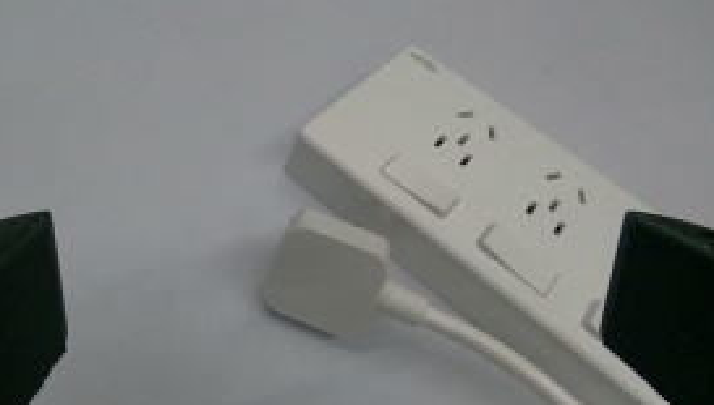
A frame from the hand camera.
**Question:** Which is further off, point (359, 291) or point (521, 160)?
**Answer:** point (521, 160)

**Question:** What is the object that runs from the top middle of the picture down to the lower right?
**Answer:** It is a white power strip with sockets and switches.

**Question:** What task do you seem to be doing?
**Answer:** Probably picking up a plug

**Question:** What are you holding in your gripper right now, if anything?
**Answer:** Nothing, the jaws are open

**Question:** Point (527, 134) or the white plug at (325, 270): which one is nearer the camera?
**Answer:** the white plug at (325, 270)

